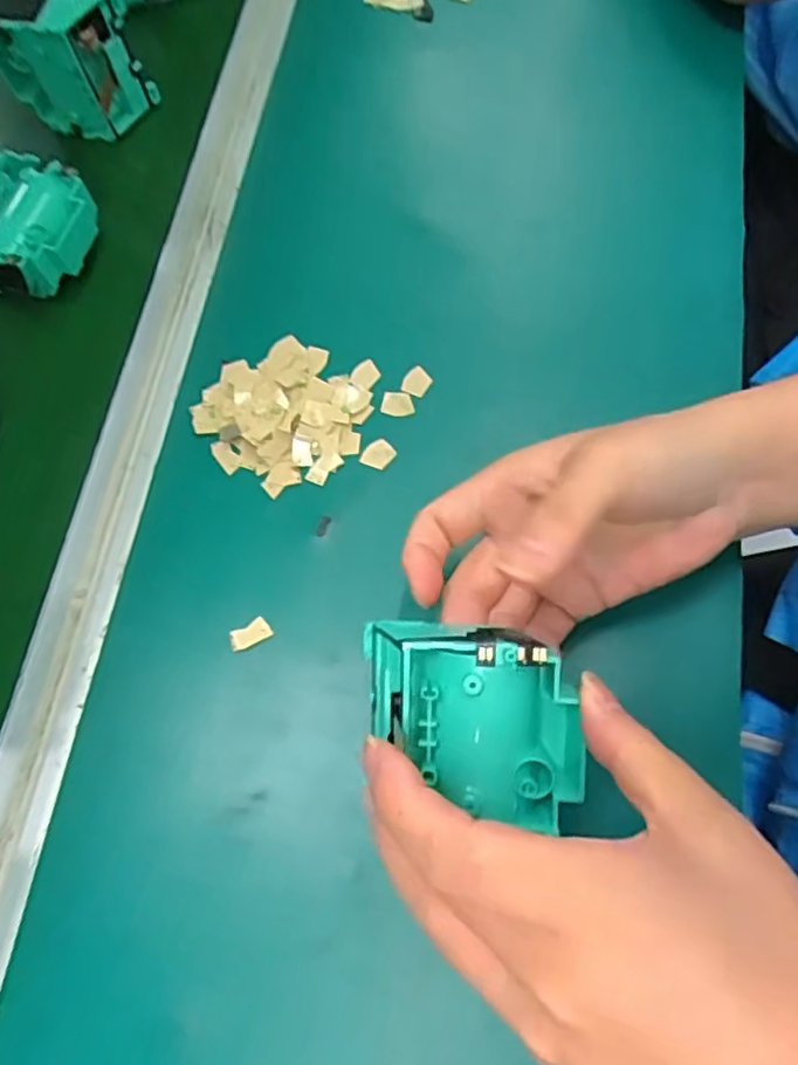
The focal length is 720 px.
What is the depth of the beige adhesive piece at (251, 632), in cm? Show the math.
Edge pixels: (230, 646), (270, 625)
Real size: about 2.2 cm
Apparent size = sqrt((270 - 230)^2 + (646 - 625)^2) = 45 px
Distance = focal length * real size / apparent size = 720 * 2.2 / 45 = 35.2 cm
